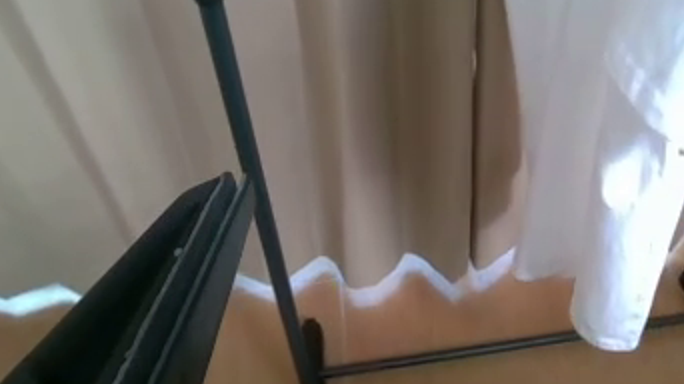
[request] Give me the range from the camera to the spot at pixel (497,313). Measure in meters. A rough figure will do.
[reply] Approximately 1.25 m
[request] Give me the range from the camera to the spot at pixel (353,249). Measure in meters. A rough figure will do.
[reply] Approximately 1.23 m
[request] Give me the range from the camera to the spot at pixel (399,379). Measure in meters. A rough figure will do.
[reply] Approximately 1.17 m
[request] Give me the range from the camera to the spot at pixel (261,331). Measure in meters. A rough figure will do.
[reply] Approximately 1.30 m
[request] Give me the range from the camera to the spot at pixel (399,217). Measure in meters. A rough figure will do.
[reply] Approximately 1.23 m
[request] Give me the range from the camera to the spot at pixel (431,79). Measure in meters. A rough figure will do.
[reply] Approximately 1.00 m
